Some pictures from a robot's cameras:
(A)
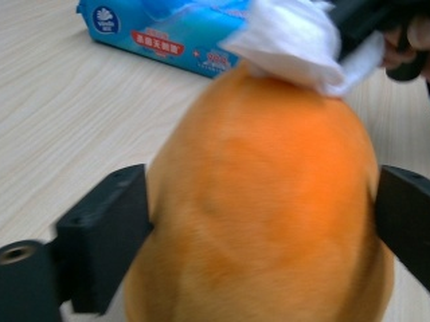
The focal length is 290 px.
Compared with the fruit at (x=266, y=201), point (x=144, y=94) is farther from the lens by 19.3 cm.
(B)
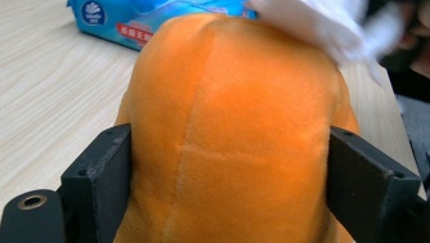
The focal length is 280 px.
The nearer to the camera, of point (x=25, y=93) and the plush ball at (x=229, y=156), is the plush ball at (x=229, y=156).
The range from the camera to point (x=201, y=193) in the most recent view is 7.2 cm.
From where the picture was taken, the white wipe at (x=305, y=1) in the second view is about 8.2 cm away.
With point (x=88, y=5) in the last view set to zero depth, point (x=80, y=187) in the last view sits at -24.8 cm.
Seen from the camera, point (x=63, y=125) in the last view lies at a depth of 22.2 cm.
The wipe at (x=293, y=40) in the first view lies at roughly 9.4 cm from the camera.
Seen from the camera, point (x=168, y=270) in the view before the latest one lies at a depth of 8.3 cm.
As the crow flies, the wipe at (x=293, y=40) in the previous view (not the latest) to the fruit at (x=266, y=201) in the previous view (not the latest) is 5.3 cm.
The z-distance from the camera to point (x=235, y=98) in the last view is 7.2 cm.
